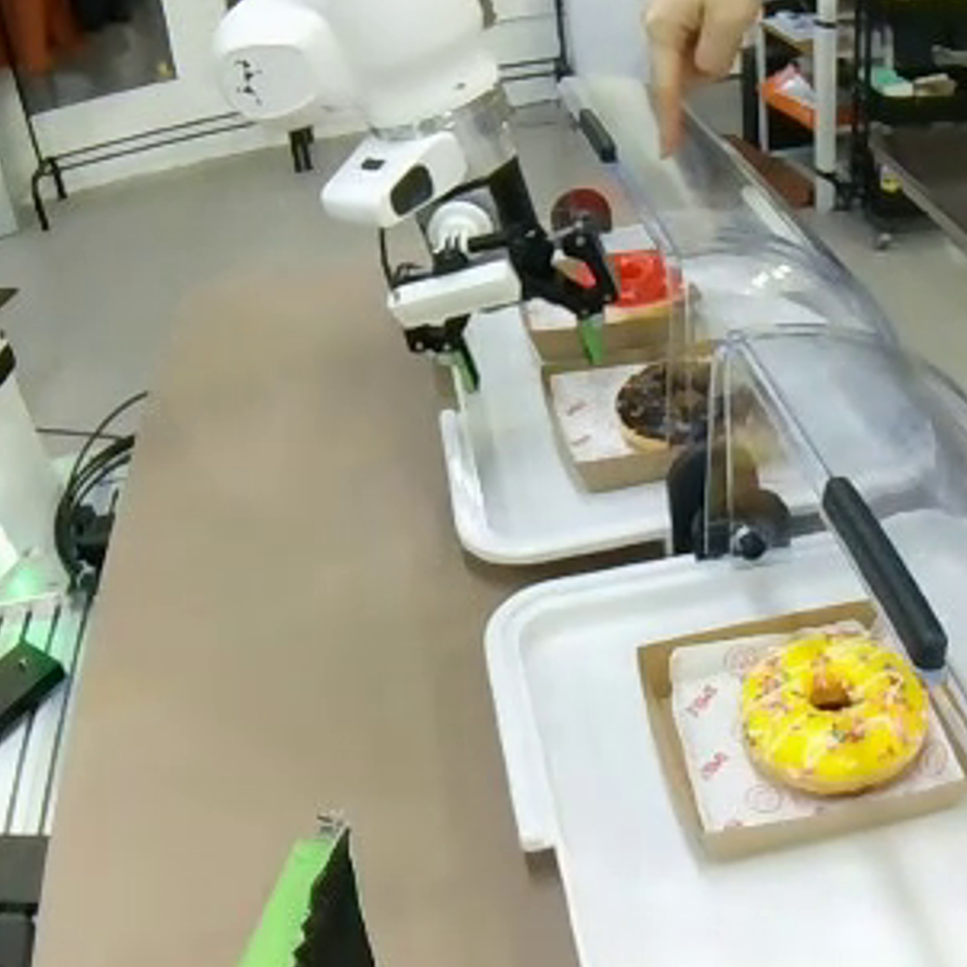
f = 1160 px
Q: If this image were displayed normally, would the part of the cardboard box at 760,821 show up on the right or left half?
A: right
Q: To set a sponge in the opposite half of the image from the yellow donut, should the robot put it in the right or left half?
A: left
Q: Nudging the yellow donut so it sits further from the image's vertical centre line means moving it which way, right or left?
A: right
